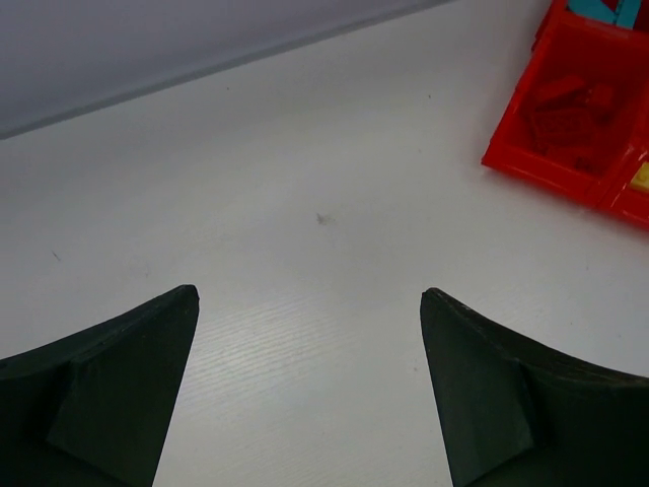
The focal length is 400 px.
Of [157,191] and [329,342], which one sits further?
[157,191]

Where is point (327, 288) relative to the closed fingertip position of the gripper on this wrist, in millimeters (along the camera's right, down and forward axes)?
(12, 22, 250)

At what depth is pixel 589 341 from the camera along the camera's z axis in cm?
36.7

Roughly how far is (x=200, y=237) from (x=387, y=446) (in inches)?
10.89

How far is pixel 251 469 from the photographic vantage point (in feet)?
1.111

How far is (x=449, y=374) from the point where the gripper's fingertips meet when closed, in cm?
5.9

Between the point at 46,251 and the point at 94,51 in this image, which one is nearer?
the point at 46,251

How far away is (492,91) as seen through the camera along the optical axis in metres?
0.489

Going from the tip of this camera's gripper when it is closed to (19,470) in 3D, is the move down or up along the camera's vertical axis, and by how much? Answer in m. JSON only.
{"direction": "down", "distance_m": 0.021}

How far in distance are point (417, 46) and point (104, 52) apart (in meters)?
0.401

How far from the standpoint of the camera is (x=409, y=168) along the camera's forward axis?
0.450 m

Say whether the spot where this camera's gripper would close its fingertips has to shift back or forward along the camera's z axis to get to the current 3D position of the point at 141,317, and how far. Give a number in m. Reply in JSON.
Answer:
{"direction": "back", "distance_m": 0.041}

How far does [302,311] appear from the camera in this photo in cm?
39.1

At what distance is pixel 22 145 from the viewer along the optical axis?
49.1 centimetres

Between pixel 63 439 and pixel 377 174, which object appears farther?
pixel 377 174

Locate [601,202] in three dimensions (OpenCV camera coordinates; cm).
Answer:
(27.8, -4.7, 38.7)

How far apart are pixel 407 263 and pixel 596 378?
0.344 metres

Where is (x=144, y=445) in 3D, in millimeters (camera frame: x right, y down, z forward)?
(-48, 53, 107)

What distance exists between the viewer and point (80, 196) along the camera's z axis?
45.7 centimetres

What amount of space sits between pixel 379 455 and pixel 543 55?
16.60 inches

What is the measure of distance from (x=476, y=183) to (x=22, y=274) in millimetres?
503

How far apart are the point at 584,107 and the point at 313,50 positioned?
0.338m

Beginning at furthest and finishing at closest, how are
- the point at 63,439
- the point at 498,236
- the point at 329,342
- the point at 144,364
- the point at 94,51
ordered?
the point at 94,51 > the point at 498,236 > the point at 329,342 > the point at 144,364 > the point at 63,439

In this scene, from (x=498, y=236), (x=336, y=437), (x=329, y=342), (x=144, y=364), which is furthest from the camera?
(x=498, y=236)

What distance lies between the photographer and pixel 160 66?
0.532 metres

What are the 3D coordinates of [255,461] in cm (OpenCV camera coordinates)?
(-5.7, 18.3, 34.1)

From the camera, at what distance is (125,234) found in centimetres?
43.4
